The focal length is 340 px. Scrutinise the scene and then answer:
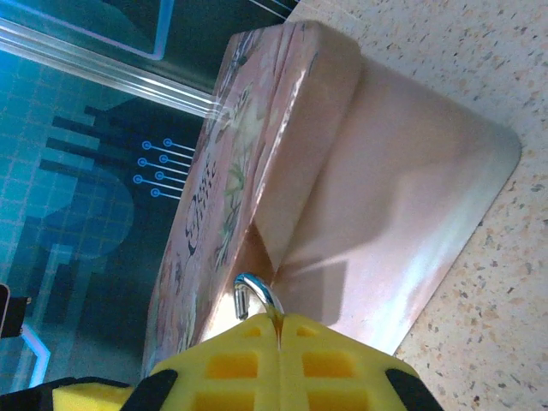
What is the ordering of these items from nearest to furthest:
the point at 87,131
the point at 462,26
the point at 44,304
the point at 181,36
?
the point at 462,26 < the point at 181,36 < the point at 44,304 < the point at 87,131

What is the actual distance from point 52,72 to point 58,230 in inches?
12.03

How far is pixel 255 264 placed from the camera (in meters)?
0.104

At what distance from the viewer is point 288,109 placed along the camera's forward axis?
0.088 meters

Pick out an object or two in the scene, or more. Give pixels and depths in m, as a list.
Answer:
- padlock (257,293): 0.096 m

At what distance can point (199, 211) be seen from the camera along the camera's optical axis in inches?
6.86

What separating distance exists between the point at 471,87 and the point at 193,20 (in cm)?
47.6

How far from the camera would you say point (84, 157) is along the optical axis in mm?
648

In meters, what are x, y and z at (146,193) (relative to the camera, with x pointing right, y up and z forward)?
(-0.264, 0.031, 0.688)

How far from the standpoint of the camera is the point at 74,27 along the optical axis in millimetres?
577

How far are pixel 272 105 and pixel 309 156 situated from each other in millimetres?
21

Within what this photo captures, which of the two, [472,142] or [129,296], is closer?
[472,142]

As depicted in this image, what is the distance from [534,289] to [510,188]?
0.035 metres

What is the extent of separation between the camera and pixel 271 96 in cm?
10.4

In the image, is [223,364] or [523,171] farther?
[523,171]

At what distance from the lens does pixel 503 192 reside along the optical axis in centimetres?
11.8

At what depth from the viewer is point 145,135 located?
69.7 cm

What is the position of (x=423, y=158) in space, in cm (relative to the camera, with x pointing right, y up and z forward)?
(4.6, 1.6, 10.4)
